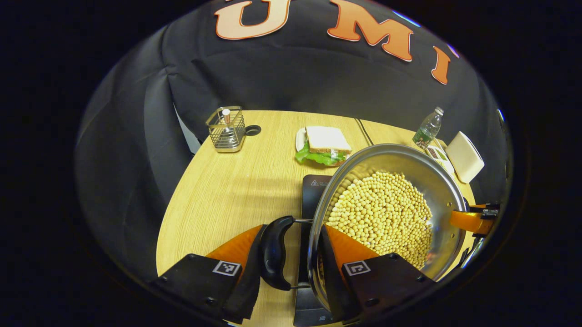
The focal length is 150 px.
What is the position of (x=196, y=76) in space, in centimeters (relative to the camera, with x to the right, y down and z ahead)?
(-35.1, -38.4, 35.1)

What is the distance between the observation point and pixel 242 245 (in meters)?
0.095

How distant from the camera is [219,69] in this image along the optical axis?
0.346 meters

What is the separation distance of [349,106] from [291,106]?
0.224m

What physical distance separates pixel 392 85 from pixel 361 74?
0.422 ft

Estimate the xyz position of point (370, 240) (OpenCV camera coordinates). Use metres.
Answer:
(0.102, 0.106, 0.142)

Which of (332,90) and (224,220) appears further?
(332,90)

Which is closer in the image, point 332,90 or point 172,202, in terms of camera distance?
point 172,202

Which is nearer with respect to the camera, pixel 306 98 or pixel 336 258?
pixel 336 258

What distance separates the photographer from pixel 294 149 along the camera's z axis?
0.393 meters

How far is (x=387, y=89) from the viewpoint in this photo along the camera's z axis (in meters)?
0.362

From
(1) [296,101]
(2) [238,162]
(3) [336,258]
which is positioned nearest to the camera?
(3) [336,258]

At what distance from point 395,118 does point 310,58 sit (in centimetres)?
43.9

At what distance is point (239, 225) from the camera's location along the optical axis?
0.248 metres

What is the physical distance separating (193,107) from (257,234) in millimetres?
641

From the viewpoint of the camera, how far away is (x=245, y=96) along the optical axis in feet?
1.540

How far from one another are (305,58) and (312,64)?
0.105 feet

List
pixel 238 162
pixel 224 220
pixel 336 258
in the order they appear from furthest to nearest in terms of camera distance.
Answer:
pixel 238 162, pixel 224 220, pixel 336 258

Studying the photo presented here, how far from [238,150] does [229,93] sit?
0.938 feet

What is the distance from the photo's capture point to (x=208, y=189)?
0.958 feet

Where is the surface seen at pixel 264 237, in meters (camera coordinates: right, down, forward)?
(-0.022, 0.069, 0.110)

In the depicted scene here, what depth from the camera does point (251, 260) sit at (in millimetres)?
77

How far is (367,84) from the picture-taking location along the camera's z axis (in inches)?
14.43
